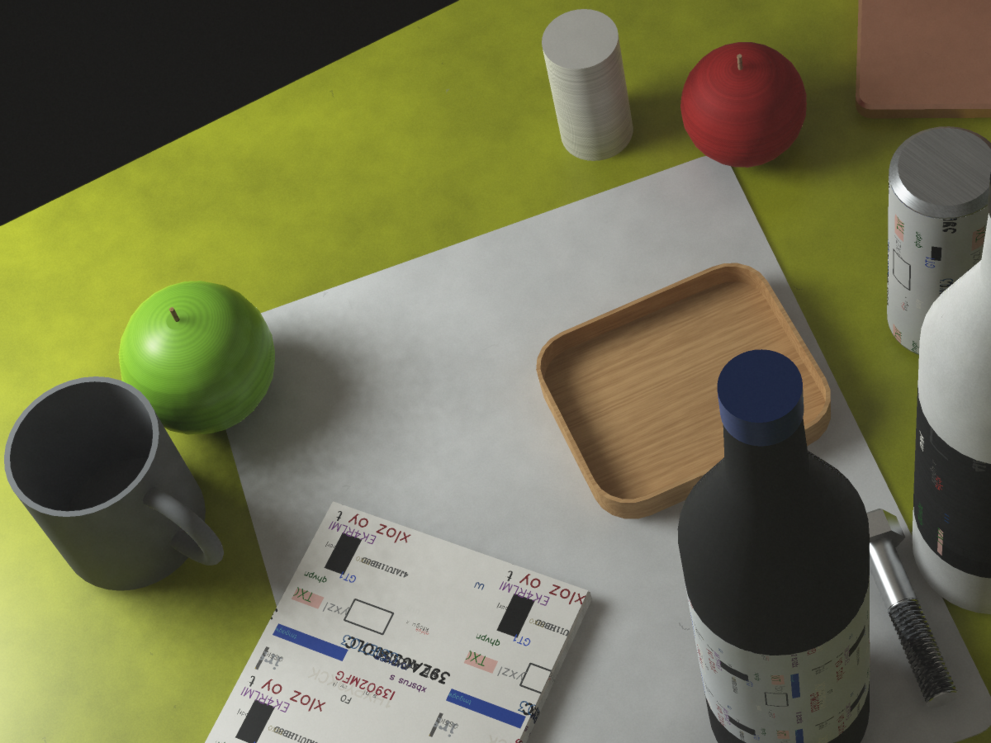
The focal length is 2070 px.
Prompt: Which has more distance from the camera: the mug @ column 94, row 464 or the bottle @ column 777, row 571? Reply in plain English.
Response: The mug sits farther back.

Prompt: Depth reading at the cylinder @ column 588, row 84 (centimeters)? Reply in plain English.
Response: 111.2 cm or so.

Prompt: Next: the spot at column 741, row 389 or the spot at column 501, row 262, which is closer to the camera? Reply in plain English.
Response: The spot at column 741, row 389, by the look of it.

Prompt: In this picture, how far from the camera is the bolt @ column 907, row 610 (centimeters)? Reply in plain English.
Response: It's 97.9 cm away.

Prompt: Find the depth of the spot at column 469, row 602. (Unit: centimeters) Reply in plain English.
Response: About 102.8 cm.

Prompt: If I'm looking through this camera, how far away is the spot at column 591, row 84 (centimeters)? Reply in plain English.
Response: 111.3 cm from the camera.

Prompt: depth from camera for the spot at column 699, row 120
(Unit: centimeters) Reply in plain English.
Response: 111.4 cm from the camera.

